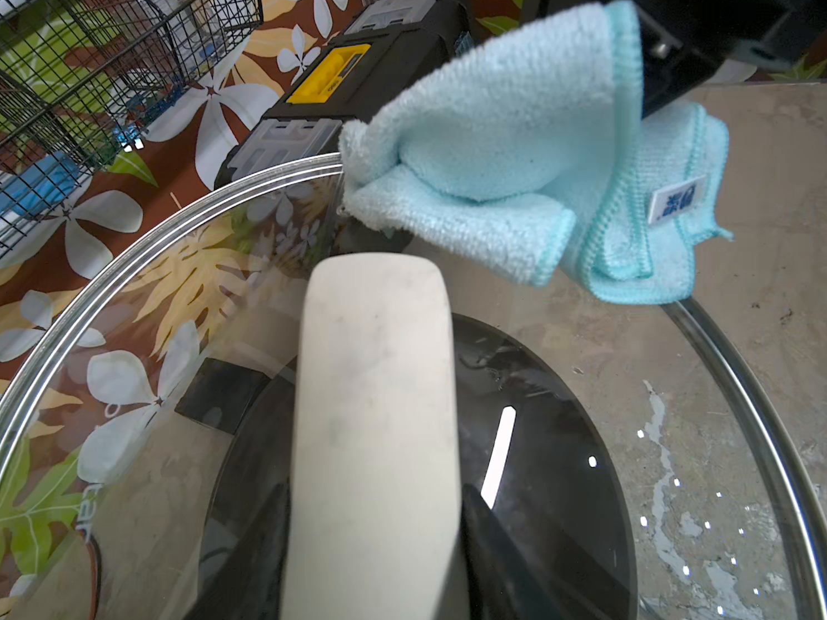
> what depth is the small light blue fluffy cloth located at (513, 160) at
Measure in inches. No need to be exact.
Close to 5 inches.
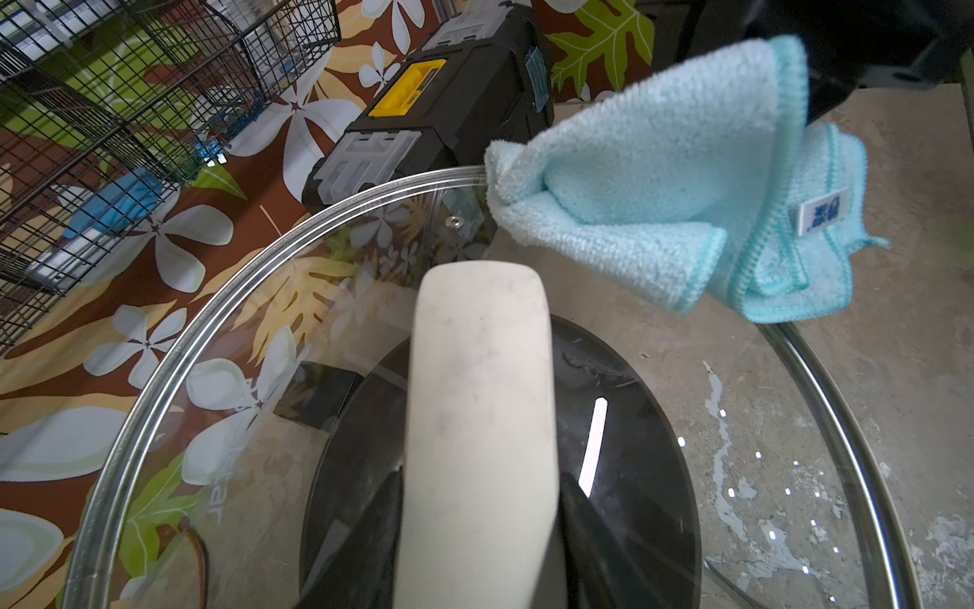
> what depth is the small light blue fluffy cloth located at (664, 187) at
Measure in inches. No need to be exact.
Close to 5 inches.
